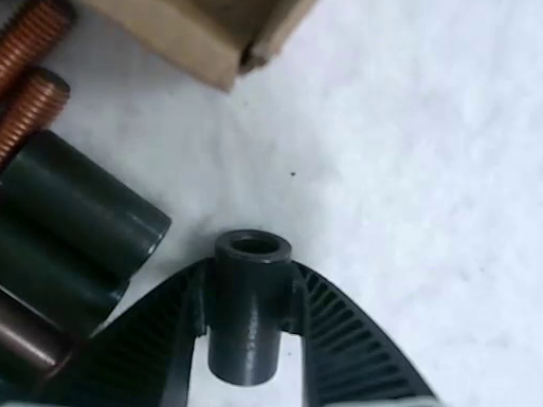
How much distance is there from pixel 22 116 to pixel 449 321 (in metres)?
0.118

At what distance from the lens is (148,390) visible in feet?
0.263

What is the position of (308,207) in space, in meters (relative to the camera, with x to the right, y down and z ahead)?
(0.009, 0.001, 0.119)

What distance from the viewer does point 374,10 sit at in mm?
105

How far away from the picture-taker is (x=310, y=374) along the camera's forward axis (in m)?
0.085

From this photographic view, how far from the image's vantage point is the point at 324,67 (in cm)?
10.9

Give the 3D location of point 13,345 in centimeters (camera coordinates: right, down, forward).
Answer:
(-6.0, 3.3, 11.1)

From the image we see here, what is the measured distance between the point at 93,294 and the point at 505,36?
109mm

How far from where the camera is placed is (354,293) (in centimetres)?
12.7

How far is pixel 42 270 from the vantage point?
0.105m

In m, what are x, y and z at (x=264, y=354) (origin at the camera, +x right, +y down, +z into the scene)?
(-0.002, 0.036, 0.113)

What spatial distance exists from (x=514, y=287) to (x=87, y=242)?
0.356 feet

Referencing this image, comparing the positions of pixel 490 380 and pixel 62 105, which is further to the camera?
pixel 490 380

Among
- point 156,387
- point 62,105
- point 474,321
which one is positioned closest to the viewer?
point 156,387

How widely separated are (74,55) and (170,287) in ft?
0.185

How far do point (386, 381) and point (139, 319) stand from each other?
0.050 meters

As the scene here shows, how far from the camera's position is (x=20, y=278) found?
0.346ft

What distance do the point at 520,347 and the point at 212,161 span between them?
0.099 meters

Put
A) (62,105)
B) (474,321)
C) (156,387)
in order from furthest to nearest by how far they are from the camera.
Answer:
(474,321) → (62,105) → (156,387)

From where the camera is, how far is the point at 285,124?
0.113m

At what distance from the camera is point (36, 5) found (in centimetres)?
9.6

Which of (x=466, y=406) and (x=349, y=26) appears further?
(x=466, y=406)

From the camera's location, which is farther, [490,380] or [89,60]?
[490,380]
